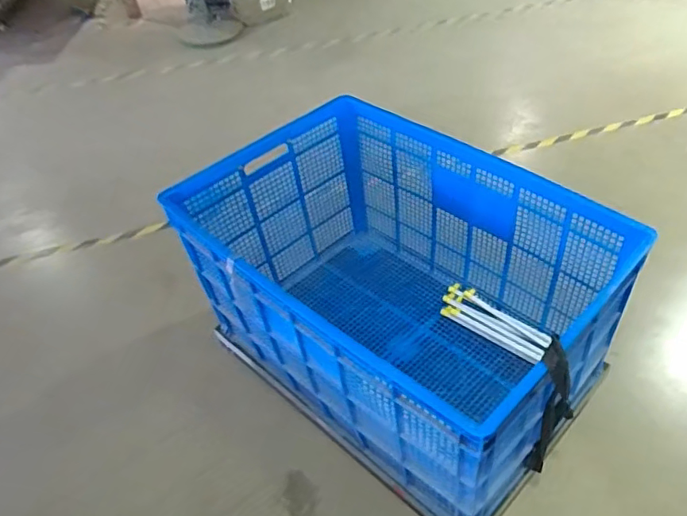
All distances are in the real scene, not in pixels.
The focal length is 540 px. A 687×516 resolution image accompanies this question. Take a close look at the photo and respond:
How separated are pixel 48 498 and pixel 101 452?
0.190 m

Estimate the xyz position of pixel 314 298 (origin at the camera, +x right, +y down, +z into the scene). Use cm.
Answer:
(-9.6, 14.9, 198.8)

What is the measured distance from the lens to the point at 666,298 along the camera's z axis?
2.235m

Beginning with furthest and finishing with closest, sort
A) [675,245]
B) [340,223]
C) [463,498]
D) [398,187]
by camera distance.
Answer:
[675,245] > [340,223] > [398,187] > [463,498]

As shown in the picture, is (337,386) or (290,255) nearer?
(337,386)

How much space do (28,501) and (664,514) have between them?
6.570 feet

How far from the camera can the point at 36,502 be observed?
1781 mm

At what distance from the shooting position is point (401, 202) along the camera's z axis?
190.3 centimetres

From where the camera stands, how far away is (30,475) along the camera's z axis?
1816 millimetres

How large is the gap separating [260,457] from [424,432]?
715mm

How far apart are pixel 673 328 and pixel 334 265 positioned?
148.8 cm

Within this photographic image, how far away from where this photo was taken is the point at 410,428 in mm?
1128

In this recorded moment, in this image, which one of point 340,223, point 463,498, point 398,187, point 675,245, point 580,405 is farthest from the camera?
point 675,245

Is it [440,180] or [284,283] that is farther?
[284,283]

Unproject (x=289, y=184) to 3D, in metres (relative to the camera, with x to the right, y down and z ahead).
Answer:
(-0.165, -0.232, 1.812)

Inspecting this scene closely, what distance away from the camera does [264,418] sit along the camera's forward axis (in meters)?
1.694

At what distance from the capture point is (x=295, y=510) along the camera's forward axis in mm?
1508

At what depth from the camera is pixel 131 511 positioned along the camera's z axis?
1710 mm

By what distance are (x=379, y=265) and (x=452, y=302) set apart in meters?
0.321

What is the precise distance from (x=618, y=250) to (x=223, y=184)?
1083 mm

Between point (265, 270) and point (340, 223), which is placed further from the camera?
point (340, 223)

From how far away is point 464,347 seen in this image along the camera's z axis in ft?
5.601

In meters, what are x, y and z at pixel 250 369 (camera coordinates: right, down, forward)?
(-0.294, 0.363, 1.792)
